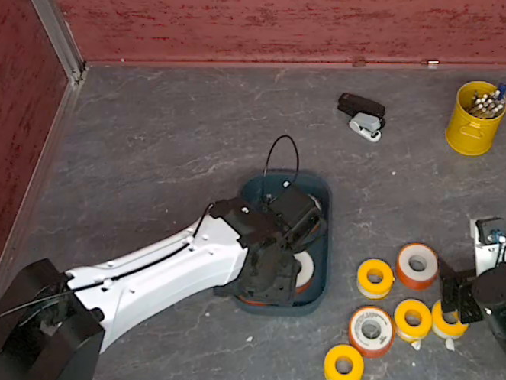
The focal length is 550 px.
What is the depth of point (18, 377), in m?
0.446
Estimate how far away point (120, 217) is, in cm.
99.7
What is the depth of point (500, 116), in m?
1.014
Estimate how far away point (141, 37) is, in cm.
121.6
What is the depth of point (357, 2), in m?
1.134
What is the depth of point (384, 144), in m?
1.103
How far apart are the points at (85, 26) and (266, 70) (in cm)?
39.6
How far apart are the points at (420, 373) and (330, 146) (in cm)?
44.0
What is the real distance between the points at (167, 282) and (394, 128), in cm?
69.8
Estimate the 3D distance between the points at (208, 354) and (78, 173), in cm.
44.0
